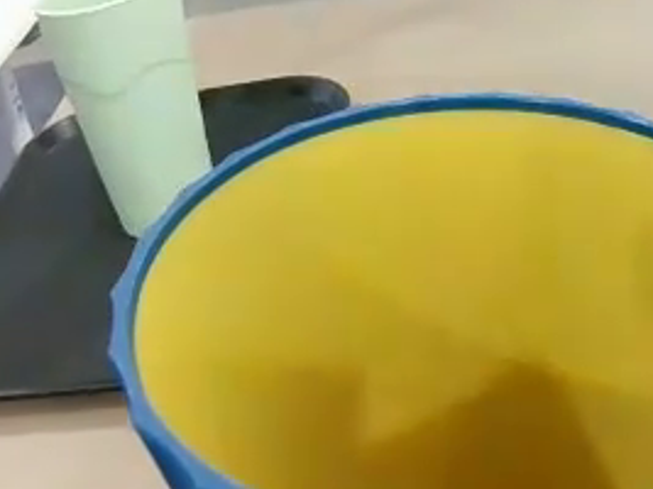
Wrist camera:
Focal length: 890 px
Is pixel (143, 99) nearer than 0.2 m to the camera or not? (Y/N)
N
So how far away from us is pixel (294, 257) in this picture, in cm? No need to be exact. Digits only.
12
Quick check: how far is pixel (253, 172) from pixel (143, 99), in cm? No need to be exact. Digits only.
40
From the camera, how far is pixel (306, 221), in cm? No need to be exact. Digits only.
12
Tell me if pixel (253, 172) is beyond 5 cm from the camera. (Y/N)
Y
